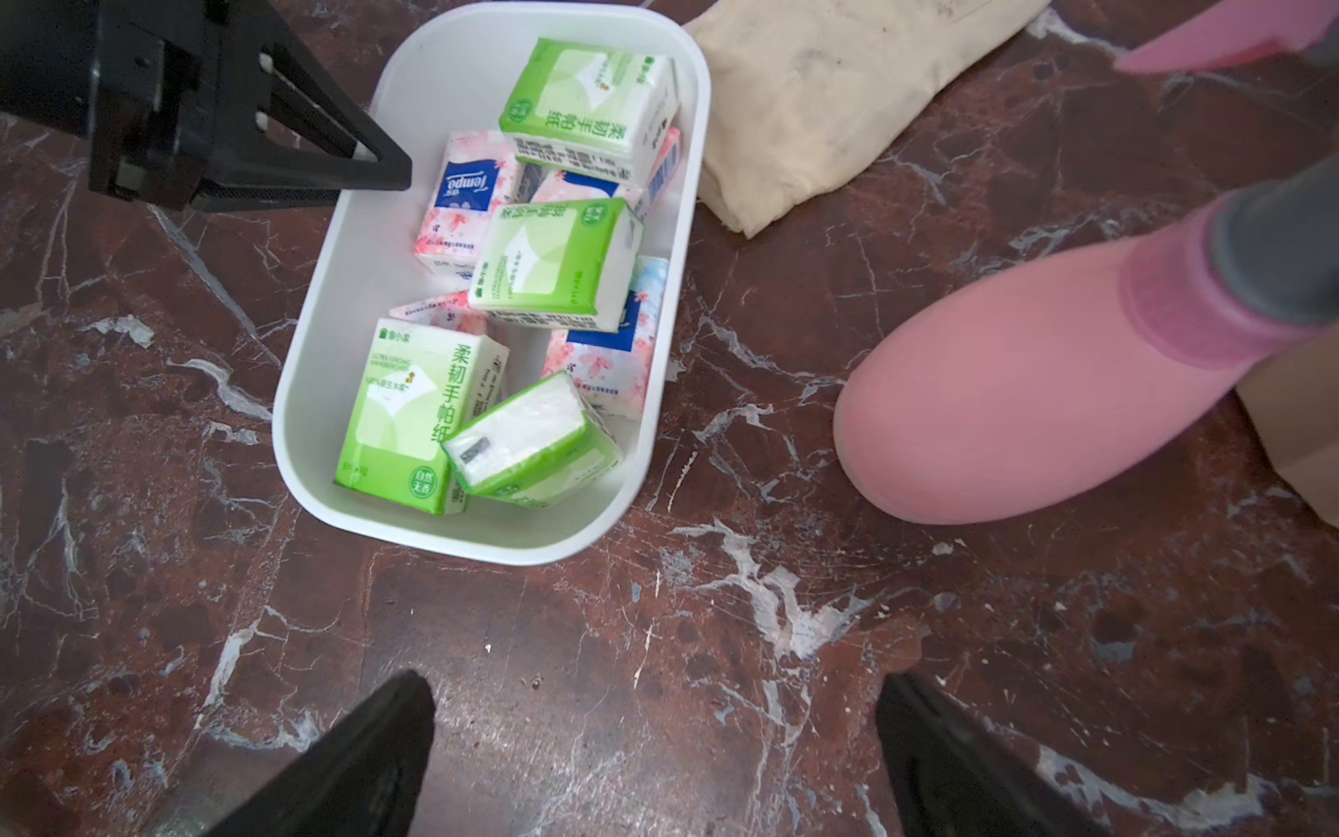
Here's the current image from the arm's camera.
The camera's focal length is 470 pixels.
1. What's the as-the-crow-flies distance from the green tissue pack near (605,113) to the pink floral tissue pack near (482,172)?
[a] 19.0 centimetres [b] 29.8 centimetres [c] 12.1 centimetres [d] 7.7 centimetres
d
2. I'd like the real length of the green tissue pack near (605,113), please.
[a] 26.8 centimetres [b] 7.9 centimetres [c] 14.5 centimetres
b
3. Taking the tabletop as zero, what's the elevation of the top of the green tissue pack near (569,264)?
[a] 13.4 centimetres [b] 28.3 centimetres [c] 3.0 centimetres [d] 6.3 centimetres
d
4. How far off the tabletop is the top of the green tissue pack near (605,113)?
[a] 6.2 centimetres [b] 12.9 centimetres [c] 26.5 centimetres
a
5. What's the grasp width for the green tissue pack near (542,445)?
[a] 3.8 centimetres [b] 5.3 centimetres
b
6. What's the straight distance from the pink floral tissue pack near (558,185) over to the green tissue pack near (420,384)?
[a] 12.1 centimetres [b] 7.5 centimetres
a
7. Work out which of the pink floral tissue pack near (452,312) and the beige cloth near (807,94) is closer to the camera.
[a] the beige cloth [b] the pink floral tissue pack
b
